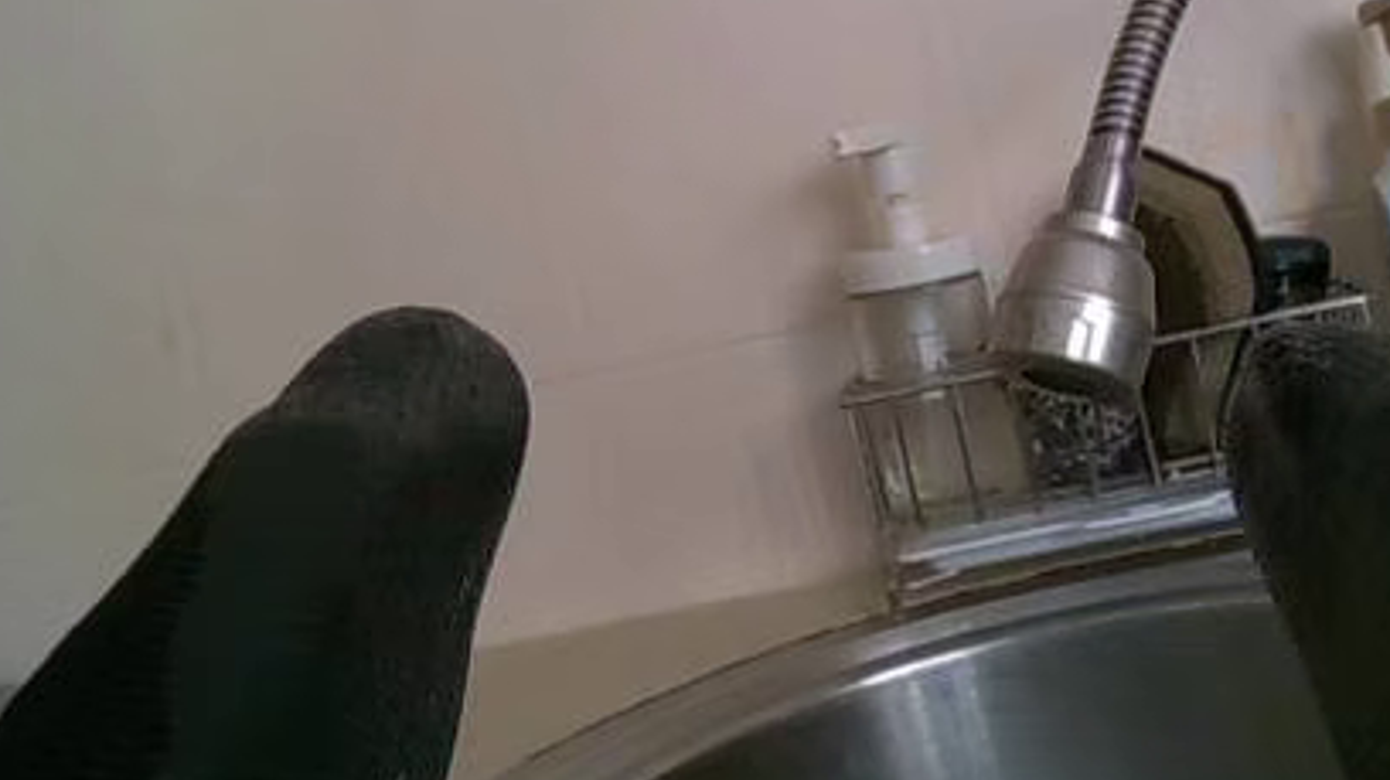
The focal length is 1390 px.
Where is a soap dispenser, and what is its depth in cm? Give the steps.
Position in the image: (911, 281)
Endpoints: (892, 129), (957, 515)
Size in the image = √((957 − 892)² + (515 − 129)²) = 391 px
Real size ≈ 15.3 cm
Distance = focal length × real size / size in the image = 1390 × 15.3 / 391 = 54.4 cm
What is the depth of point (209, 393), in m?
0.645
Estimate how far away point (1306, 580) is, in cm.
9.0
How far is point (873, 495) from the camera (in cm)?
56.2
